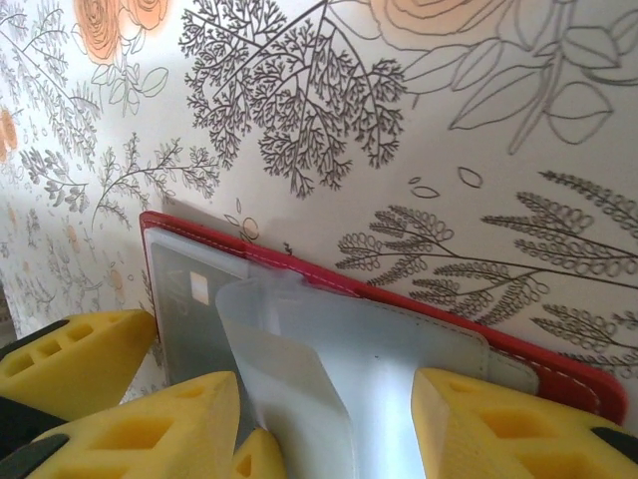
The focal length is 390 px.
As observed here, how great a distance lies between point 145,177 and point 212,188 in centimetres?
4.7

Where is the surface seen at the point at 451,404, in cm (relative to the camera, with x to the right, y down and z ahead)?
(2.4, 3.0, 7.1)

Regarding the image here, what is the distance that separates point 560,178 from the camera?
2.67 inches

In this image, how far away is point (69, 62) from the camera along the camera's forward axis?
0.184 metres

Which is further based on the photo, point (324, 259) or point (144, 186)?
point (144, 186)

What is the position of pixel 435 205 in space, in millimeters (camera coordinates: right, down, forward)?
(24, -7, 84)

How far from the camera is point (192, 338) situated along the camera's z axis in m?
0.147

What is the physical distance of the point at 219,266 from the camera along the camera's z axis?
0.125 metres

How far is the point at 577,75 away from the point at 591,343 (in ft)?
0.156

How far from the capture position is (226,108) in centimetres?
12.0

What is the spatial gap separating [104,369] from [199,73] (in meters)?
0.136

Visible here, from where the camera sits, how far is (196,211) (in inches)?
5.67

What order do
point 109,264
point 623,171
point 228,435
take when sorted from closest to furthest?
point 623,171 < point 228,435 < point 109,264

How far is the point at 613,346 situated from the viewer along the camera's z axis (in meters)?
0.069

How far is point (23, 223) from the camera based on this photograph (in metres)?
0.309

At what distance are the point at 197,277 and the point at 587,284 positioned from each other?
11.1 centimetres

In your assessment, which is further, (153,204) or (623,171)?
(153,204)

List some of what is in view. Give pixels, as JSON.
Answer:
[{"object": "clear leaf", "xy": [300, 379]}]
